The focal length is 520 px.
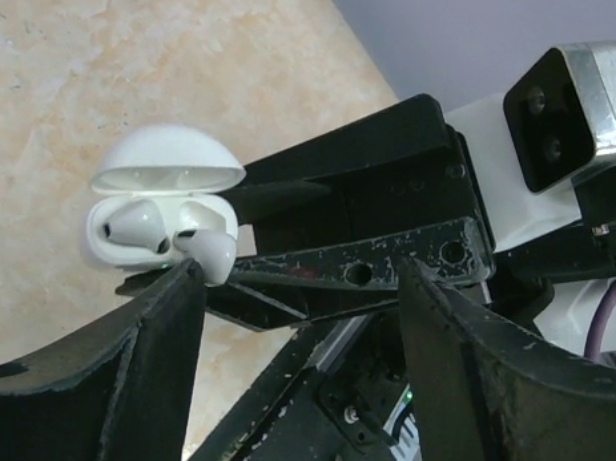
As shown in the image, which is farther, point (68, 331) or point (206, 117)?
point (206, 117)

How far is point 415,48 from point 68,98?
434mm

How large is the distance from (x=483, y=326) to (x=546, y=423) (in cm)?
3.8

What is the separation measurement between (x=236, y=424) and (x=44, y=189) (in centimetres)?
21.3

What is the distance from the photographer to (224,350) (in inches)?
15.41

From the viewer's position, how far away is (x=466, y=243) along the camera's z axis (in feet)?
0.573

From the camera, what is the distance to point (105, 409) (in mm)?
77

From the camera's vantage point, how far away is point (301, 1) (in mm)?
574

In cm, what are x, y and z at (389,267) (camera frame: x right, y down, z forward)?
(2.8, 1.3, 17.9)

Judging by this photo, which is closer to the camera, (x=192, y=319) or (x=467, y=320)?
(x=467, y=320)

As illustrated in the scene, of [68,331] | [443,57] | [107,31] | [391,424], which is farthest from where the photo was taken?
[443,57]

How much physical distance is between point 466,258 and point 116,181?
11.3 cm

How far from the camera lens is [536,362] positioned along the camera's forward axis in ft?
0.258

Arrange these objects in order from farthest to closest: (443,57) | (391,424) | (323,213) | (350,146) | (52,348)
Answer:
(443,57) > (391,424) > (323,213) > (350,146) > (52,348)

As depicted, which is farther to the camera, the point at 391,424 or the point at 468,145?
the point at 391,424

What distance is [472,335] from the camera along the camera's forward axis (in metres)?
0.092

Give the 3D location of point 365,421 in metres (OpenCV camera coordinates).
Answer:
(0.047, 0.159, 0.440)

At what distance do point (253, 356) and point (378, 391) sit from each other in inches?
4.85

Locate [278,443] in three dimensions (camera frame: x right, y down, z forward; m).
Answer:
(-0.022, 0.159, 0.394)

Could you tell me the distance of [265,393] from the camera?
1.333 feet

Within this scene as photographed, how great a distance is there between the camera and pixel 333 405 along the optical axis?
0.427 m

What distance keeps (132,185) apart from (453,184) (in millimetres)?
112

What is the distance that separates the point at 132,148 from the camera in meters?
0.140
